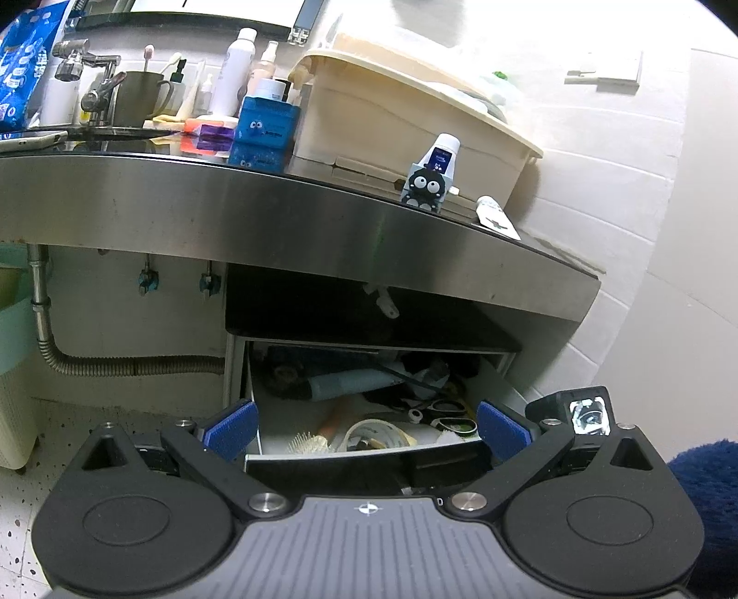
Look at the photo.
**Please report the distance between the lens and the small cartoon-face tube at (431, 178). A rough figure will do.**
0.41 meters

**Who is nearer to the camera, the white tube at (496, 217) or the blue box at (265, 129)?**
the white tube

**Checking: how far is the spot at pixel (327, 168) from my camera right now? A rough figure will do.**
0.42 meters

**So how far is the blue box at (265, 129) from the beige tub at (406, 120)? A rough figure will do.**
0.22 meters

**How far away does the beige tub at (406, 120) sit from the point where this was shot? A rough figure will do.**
0.43 meters

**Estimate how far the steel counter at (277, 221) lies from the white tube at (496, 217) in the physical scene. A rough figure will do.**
0.27 meters

